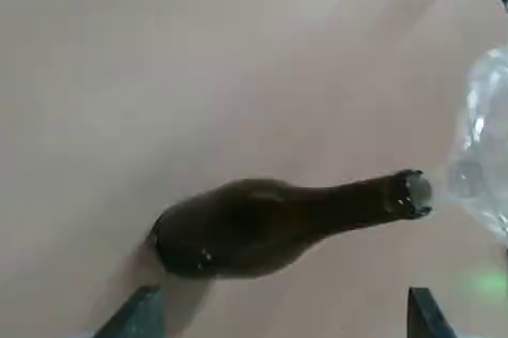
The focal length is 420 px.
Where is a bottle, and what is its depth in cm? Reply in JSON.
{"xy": [256, 226], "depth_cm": 31.9}
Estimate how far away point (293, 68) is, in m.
0.607
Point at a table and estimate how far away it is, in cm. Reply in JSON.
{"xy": [232, 35], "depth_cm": 54.9}
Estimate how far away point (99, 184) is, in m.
0.400
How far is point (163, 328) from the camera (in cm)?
14.2
